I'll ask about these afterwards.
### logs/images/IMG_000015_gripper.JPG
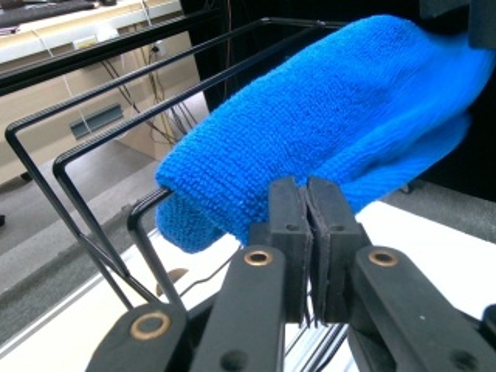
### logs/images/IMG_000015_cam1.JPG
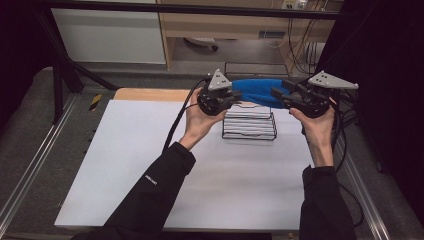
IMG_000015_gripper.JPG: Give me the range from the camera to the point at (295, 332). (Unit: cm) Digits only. 33.6
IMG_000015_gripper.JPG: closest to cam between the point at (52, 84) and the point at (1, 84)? point at (1, 84)
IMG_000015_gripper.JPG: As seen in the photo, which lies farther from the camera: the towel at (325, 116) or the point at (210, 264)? point at (210, 264)
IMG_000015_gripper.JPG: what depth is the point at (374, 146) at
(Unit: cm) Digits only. 14.3
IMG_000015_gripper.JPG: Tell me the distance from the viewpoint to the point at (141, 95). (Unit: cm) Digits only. 144.5
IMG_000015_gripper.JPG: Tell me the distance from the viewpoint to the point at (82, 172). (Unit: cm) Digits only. 178.7
